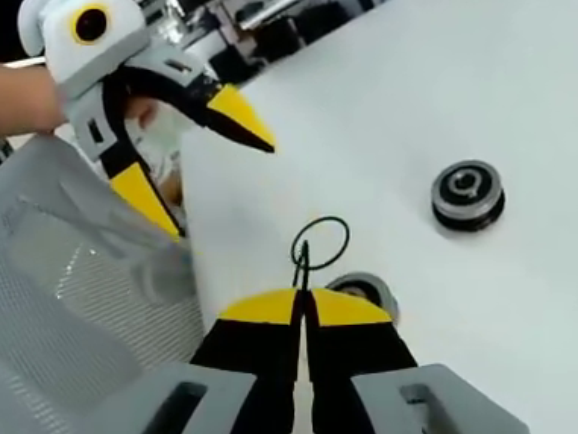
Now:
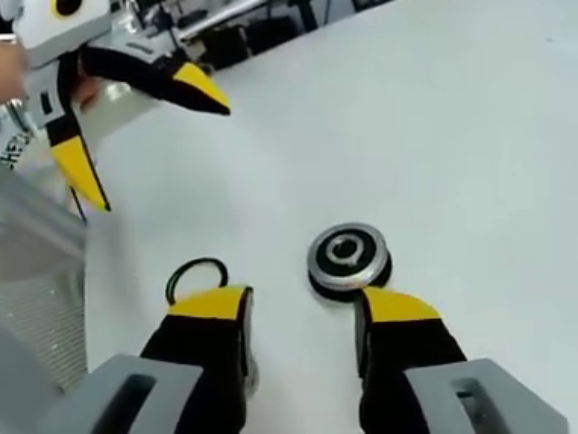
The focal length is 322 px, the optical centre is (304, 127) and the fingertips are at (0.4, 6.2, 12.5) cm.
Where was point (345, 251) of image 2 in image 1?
[465, 183]
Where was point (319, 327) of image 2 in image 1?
[447, 257]
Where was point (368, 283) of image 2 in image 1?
[486, 213]
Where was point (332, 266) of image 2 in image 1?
[456, 197]
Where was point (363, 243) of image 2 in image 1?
[480, 176]
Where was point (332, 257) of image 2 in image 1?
[455, 189]
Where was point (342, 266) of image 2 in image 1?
[464, 196]
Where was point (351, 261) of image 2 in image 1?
[471, 192]
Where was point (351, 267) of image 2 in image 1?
[471, 198]
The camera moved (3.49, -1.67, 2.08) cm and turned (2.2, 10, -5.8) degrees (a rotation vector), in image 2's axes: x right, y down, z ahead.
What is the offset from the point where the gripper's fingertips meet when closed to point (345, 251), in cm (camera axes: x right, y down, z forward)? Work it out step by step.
Match in image 1: (465, 183)
Lens distortion: too large to triangulate
Depth by eye ≈ 15.1 cm
Right of the camera ≈ 2.0 cm
Down from the camera ≈ 6.2 cm
From the fingertips = (right, down, depth) - fingertips = (2.0, 6.2, 15.1) - (0.4, 6.2, 12.5) = (1.6, 0.0, 2.6) cm
Between the fingers? no
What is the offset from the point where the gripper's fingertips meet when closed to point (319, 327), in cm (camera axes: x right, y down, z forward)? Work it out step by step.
Match in image 1: (447, 257)
Lens distortion: too large to triangulate
Depth by eye ≈ 13.7 cm
Right of the camera ≈ 0.8 cm
Down from the camera ≈ 9.9 cm
From the fingertips = (right, down, depth) - fingertips = (0.8, 9.9, 13.7) - (0.4, 6.2, 12.5) = (0.4, 3.7, 1.2) cm
Between the fingers? no
